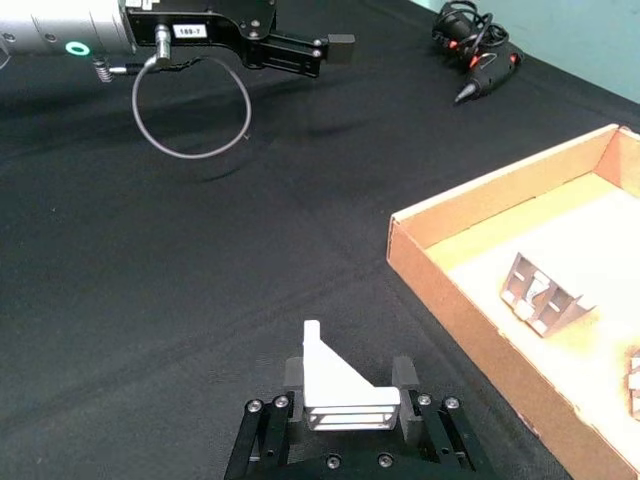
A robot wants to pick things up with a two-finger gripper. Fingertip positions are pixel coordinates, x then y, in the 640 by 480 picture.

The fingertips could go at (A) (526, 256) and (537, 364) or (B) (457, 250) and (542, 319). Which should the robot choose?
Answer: A

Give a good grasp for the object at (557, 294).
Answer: [[485, 275], [594, 329]]

